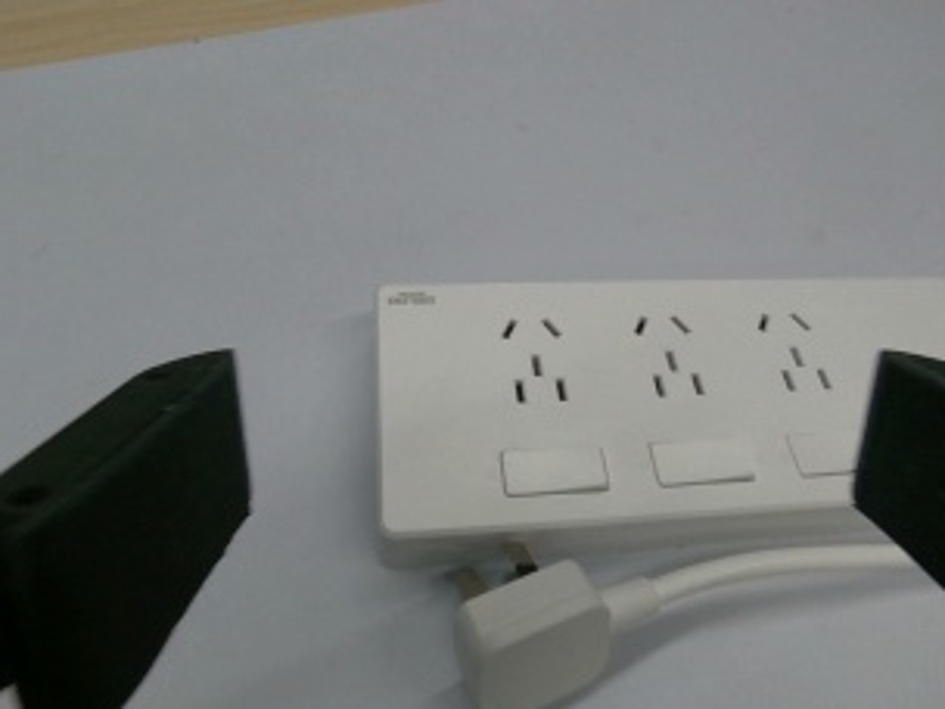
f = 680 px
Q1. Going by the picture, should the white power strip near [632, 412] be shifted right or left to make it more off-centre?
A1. right

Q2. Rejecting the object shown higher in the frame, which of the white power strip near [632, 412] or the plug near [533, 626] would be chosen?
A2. the plug

